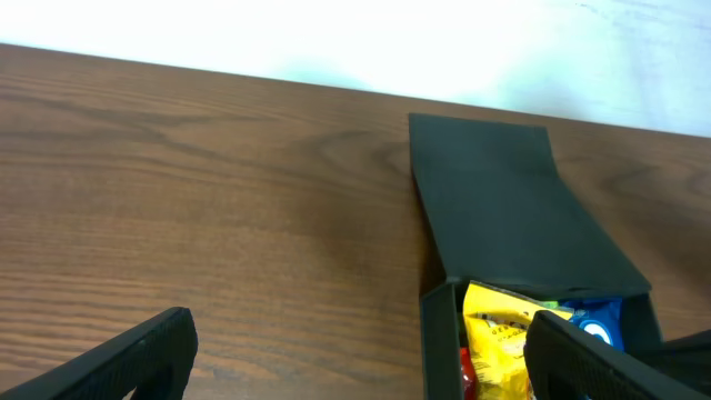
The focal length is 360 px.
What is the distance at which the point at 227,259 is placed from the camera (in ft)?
1.208

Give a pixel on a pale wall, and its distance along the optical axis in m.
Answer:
[334,40], 0.449 m

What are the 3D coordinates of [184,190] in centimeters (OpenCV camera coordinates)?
(-19.0, -1.1, 39.2)

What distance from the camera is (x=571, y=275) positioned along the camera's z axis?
0.335 m

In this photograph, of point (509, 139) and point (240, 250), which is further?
point (509, 139)

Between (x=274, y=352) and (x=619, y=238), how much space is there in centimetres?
43.2

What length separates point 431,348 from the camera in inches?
13.49

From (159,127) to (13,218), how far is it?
0.538 ft

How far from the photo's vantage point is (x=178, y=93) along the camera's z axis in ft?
1.457

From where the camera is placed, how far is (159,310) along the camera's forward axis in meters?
0.339

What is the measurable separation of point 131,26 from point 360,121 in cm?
30.4

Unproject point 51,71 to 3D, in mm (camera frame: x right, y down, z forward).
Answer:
(-372, -156, 432)

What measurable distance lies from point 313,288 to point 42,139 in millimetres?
342

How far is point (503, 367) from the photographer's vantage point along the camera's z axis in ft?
0.904

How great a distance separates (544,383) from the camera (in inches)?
3.38

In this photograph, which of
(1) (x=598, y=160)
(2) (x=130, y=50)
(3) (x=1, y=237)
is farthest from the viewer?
(1) (x=598, y=160)

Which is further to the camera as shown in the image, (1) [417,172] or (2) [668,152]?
(2) [668,152]

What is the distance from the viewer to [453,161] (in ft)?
1.476
